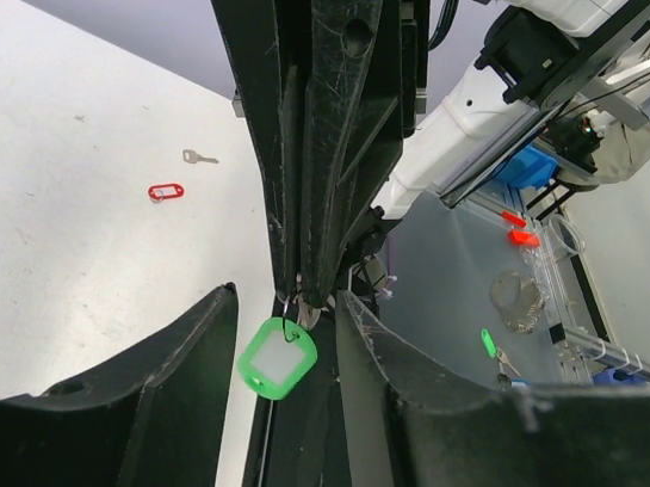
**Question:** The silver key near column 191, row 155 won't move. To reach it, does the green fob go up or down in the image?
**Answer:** up

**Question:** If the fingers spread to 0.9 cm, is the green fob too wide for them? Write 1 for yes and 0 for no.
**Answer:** 1

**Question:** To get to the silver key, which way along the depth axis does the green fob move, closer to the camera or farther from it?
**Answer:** farther

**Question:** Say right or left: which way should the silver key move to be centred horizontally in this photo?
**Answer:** right

